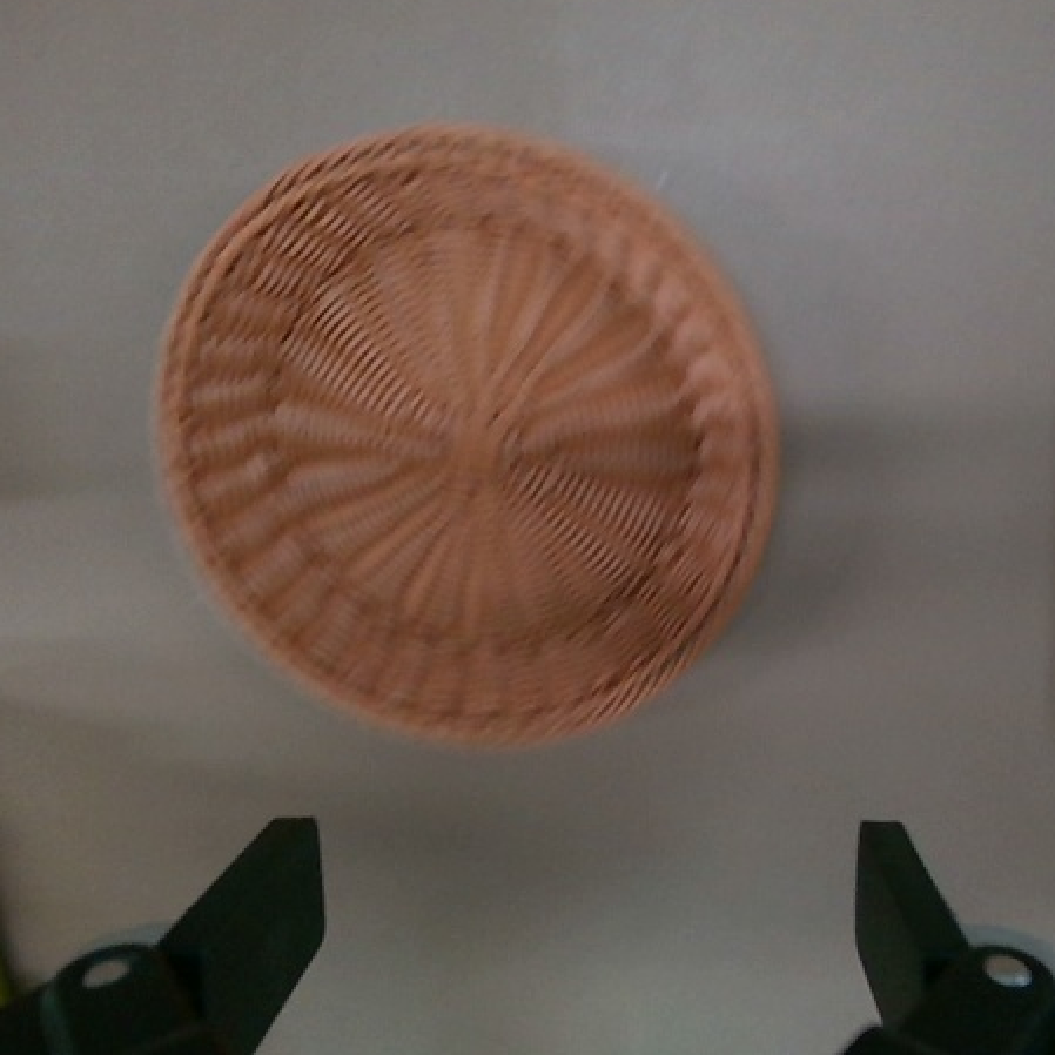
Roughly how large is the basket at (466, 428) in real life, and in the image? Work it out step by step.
Actual span ≈ 28.7 cm
Edges: (255, 198), (681, 669)
Span in pixels = √((681 − 255)² + (669 − 198)²) = 635 px
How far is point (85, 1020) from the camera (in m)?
0.096
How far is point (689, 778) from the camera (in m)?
0.531
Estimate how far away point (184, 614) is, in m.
0.514
